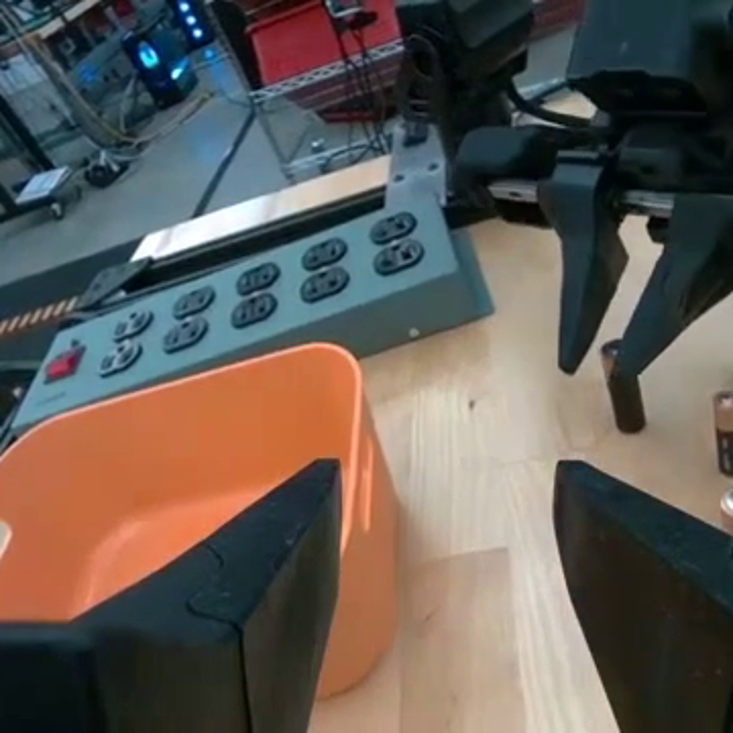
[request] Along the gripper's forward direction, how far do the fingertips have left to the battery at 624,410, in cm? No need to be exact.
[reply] Around 18 cm
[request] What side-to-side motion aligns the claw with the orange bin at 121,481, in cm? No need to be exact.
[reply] 16 cm left
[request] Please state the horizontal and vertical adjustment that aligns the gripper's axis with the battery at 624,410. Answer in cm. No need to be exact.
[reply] 9 cm right, 6 cm down
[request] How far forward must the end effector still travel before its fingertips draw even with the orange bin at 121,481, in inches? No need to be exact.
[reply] Around 9 in
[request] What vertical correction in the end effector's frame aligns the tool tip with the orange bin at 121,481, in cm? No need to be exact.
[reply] 12 cm down
